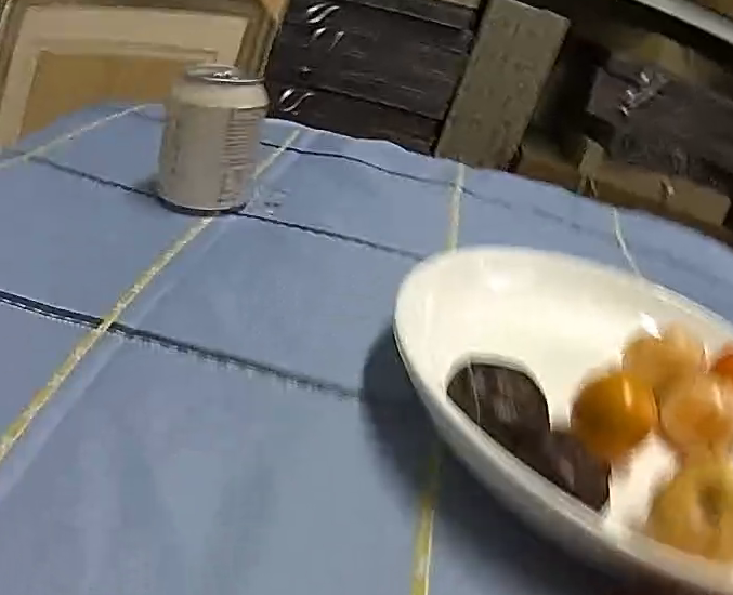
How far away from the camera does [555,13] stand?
130.6cm

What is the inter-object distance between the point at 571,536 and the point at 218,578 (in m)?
0.114

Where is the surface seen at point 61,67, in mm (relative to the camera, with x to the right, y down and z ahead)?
(-645, -522, 1266)

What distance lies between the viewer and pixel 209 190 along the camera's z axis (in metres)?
0.420

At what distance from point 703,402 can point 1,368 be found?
0.314 meters

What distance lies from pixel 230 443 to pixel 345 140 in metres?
0.445

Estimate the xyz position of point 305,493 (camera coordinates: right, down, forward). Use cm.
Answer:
(-2.2, 6.9, 22.9)

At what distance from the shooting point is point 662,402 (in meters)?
0.304

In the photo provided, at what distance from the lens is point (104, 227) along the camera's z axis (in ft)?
1.246

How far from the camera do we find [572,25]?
4.308ft

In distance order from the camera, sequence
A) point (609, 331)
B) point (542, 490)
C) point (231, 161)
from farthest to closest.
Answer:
1. point (231, 161)
2. point (609, 331)
3. point (542, 490)

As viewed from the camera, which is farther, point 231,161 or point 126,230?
point 231,161

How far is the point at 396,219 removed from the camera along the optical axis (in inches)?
19.09

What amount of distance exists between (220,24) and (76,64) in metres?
0.318

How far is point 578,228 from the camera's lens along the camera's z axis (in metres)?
0.579

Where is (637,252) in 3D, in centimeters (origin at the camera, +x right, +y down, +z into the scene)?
(24.2, -4.9, 57.0)

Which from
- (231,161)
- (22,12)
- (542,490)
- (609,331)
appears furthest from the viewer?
(22,12)

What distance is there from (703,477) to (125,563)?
0.649 ft

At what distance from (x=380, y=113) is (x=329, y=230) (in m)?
1.007

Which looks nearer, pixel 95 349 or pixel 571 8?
pixel 95 349

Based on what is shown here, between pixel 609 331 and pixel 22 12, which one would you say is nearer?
pixel 609 331

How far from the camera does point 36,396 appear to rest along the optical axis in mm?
242

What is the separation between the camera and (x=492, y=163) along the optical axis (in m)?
1.407
